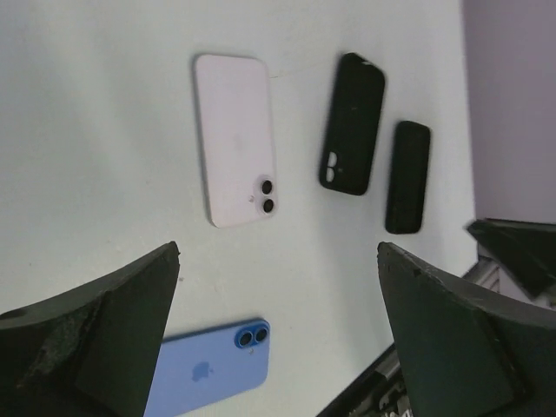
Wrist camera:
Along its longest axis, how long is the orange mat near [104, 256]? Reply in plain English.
I'd need a view that shows the orange mat, and this one doesn't.

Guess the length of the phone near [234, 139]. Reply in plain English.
It's 5.8 inches long.

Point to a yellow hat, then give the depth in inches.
I can't find the yellow hat in this picture.

